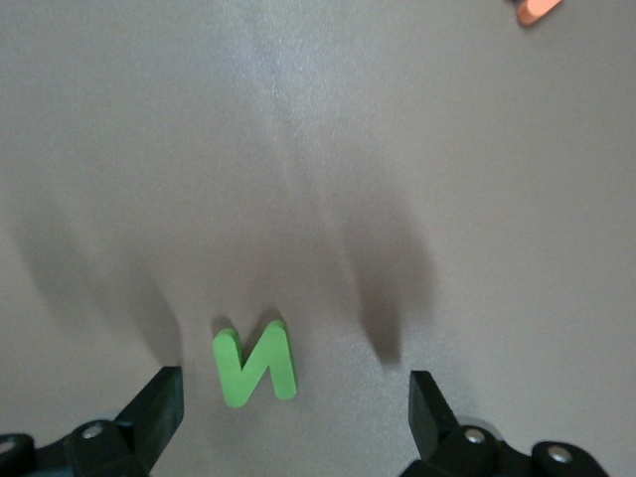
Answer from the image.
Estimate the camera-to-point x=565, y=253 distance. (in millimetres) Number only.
159
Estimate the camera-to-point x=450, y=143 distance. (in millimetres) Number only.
151
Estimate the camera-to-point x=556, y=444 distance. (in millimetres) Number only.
98
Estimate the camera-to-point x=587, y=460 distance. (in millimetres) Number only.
94
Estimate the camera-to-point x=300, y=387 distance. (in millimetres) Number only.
164
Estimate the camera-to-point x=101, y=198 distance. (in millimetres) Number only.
149
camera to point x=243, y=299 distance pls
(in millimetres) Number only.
157
